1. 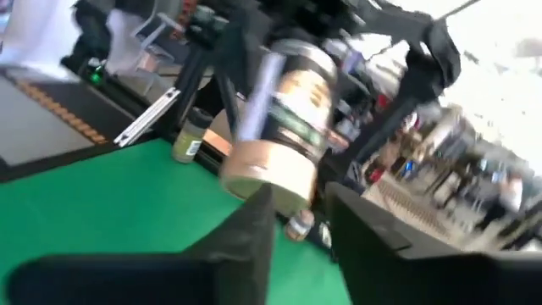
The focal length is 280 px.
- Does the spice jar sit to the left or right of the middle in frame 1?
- left
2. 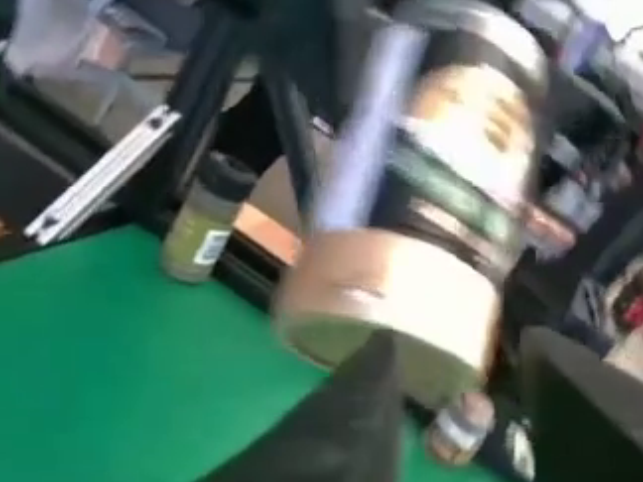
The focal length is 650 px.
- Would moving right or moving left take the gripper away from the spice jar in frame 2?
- right
